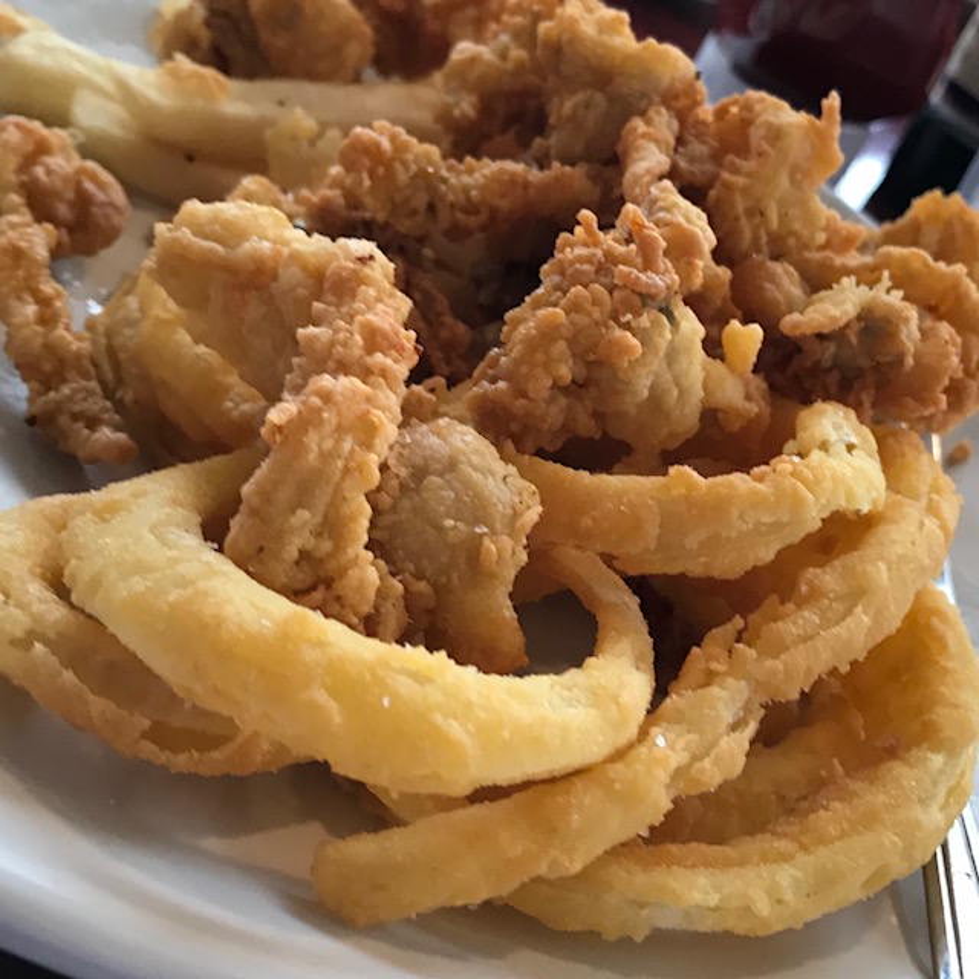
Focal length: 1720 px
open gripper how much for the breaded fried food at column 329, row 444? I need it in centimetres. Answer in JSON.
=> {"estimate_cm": 1.6}
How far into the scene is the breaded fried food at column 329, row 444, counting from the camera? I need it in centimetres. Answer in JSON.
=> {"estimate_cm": 22.2}
